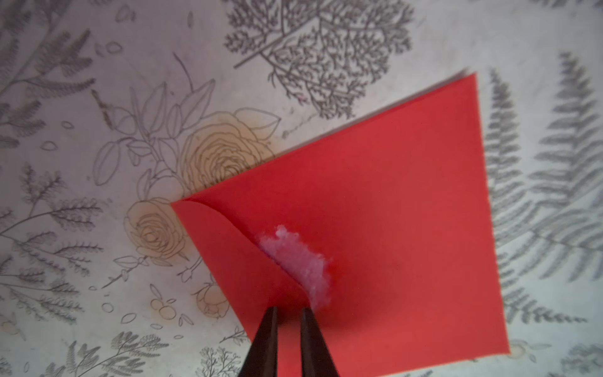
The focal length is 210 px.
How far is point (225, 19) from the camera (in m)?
0.063
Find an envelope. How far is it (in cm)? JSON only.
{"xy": [391, 212], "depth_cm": 7.7}
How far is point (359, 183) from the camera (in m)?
0.074
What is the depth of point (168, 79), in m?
0.070
